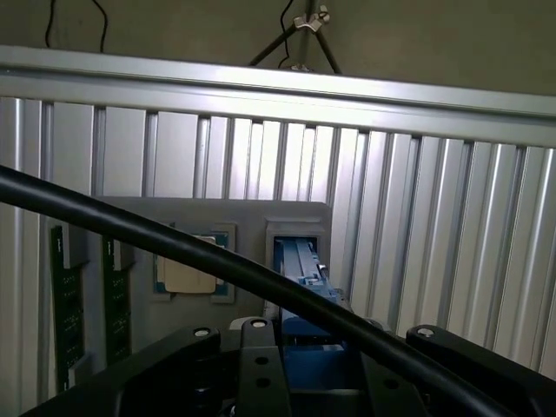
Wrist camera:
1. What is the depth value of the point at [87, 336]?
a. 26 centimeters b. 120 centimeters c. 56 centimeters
a
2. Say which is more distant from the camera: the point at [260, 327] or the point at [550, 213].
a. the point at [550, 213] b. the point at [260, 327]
a
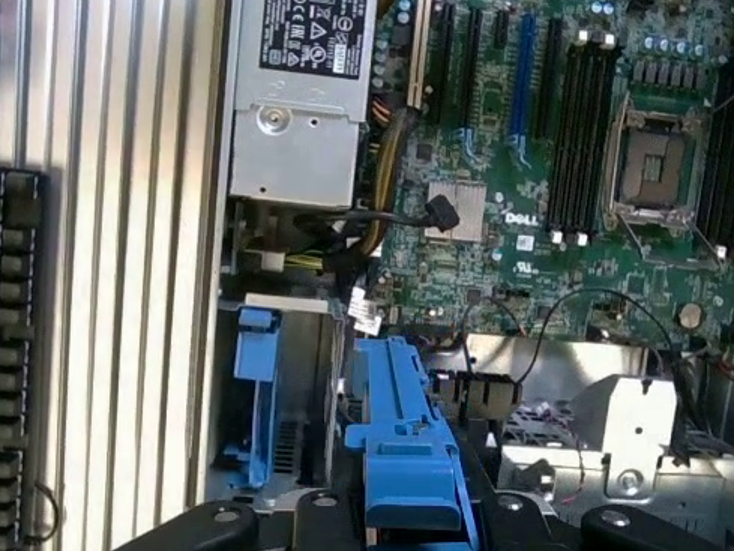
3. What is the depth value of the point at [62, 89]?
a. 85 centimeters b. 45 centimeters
b
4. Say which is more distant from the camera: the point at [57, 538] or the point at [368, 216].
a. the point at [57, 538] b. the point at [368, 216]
a
